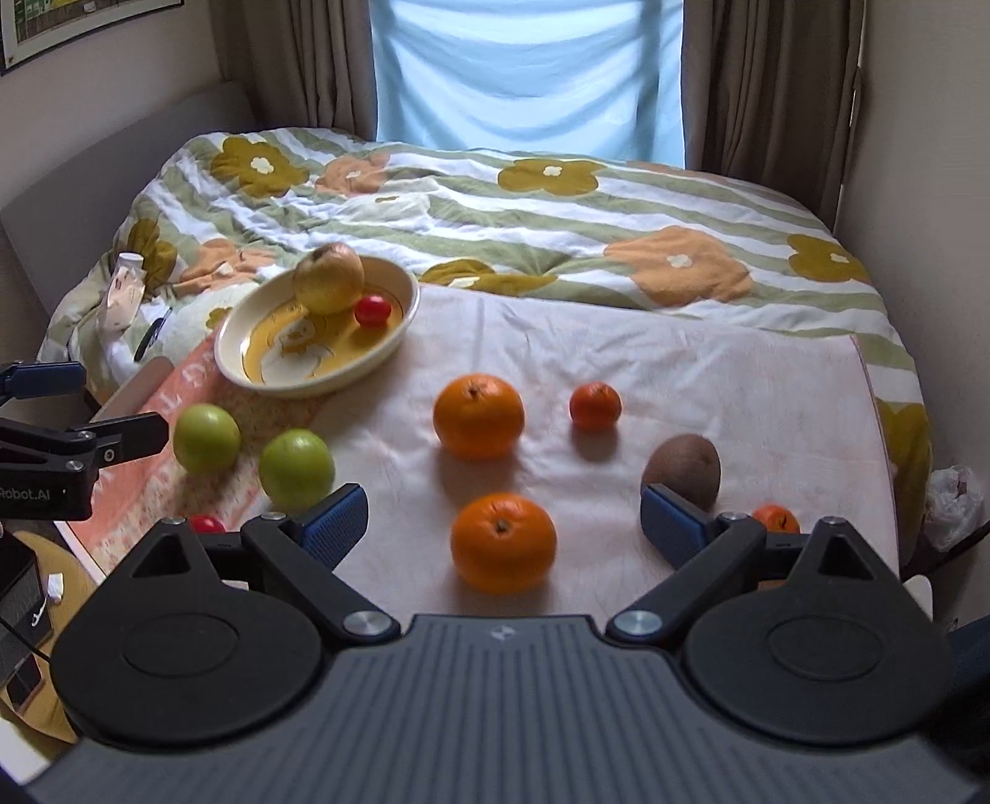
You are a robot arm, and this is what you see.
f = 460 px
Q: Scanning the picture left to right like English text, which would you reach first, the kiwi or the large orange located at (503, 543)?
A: the large orange
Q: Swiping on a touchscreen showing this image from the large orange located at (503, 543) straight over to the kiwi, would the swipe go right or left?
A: right
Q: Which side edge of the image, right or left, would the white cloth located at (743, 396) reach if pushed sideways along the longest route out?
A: left
